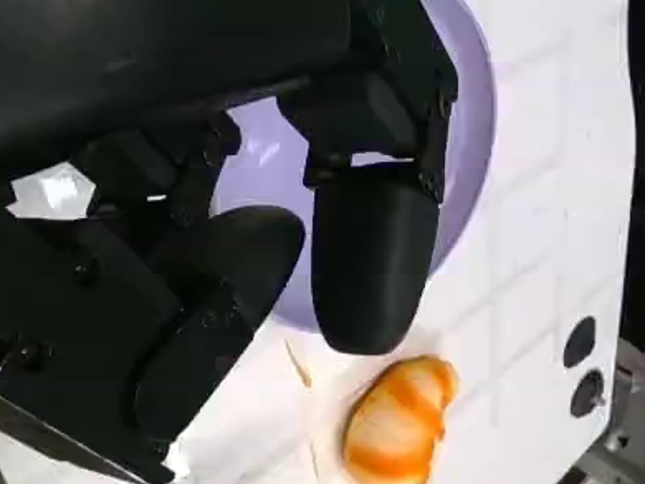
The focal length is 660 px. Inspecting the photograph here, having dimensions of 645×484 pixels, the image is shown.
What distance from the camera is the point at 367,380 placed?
0.443m

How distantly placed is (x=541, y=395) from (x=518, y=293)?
0.485 feet

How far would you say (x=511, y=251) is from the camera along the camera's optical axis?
50.9cm

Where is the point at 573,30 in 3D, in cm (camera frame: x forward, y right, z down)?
(46.6, 18.5, -15.7)

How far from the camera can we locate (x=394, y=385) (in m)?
0.443

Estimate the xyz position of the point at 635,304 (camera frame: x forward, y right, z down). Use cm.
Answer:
(100.3, 49.5, 10.0)

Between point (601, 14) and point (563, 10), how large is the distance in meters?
0.054

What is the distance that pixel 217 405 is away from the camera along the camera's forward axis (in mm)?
363

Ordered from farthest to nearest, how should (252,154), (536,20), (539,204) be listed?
1. (539,204)
2. (536,20)
3. (252,154)

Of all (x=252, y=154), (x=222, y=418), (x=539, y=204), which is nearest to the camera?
(x=252, y=154)

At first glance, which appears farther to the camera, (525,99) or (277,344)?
(525,99)

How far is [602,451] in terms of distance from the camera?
126.2 cm

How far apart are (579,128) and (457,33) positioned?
0.201 metres

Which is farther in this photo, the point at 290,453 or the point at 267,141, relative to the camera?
the point at 290,453

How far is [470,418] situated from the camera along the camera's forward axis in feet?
1.800

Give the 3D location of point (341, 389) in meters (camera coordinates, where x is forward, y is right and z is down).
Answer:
(0.429, 0.013, 0.096)

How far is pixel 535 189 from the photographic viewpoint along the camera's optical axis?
0.502 metres

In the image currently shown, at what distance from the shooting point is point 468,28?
361 mm

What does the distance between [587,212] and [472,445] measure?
9.06 inches

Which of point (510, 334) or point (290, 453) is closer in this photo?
point (290, 453)

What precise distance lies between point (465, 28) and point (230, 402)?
0.249m

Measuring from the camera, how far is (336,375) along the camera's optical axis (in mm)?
421

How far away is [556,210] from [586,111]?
0.277 ft
